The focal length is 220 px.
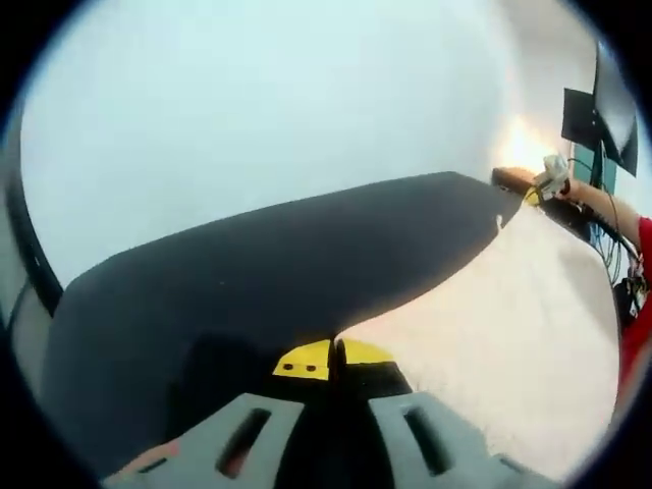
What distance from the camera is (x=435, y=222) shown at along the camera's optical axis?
32.7 centimetres

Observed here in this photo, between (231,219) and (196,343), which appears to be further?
(231,219)

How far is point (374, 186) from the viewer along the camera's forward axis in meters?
0.47

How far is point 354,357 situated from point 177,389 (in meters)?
0.14

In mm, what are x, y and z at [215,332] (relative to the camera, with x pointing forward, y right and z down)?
(155, -100, 75)

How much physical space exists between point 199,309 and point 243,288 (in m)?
0.05

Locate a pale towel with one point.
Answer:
[508, 346]

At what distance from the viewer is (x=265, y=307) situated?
18.4 cm

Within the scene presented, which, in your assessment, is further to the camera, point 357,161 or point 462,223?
point 357,161

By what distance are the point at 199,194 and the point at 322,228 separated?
21.6cm

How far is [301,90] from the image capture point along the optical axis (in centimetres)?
31.2

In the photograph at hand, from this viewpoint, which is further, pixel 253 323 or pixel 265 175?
pixel 265 175

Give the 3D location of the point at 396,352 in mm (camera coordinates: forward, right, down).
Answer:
(137, 47, 78)

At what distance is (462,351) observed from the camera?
0.436ft

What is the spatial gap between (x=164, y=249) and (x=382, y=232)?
0.33 metres

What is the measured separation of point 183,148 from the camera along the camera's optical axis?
0.25m

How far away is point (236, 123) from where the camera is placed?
0.29 m

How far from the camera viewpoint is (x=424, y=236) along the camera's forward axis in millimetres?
286
